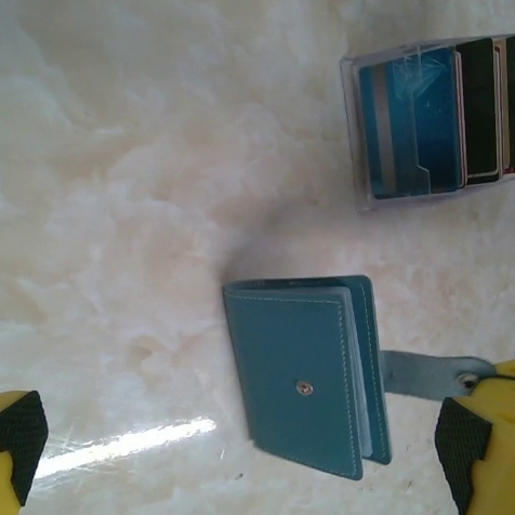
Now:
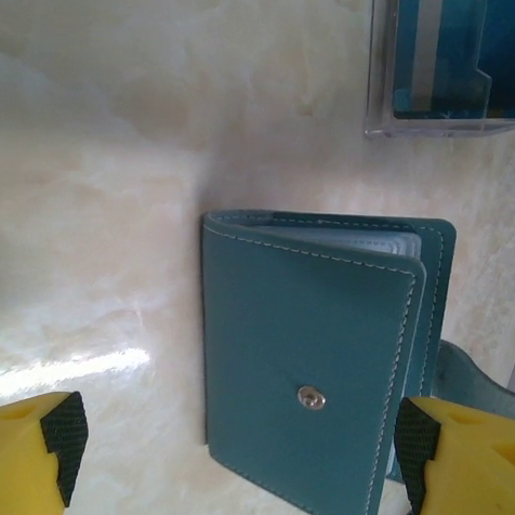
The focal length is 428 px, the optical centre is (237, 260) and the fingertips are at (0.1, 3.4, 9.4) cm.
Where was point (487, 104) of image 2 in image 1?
[430, 185]
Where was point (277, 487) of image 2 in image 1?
[299, 456]
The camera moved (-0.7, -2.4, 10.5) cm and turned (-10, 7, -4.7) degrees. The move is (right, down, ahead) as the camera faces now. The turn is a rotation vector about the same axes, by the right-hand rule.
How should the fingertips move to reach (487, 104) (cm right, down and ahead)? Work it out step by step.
Same point in image 1: (430, 185)
Lens distortion: small
Corrected for the turn = (430, 185) rotated by (10, -7, 4.7) degrees = (385, 125)
Disparity in x = 385 - 487 = -102 px
Pixels from centre = 385 - 237 = 148 px
Depth = (focal length × move right - pixels from centre × move ahead) / disparity = (428 × (-0.7) - 148 × 10.5) / (-102) = (-299.6 - 1554) / (-102) = -1853.6 / (-102) = 18.2 cm
Right of the camera ≈ 10.8 cm
Down from the camera ≈ -6.7 cm
Offset = (right, down, depth) - fingertips = (10.8, -6.7, 18.2) - (0.1, 3.4, 9.4) = (10.7, -10.1, 8.8) cm
Between the fingers? no
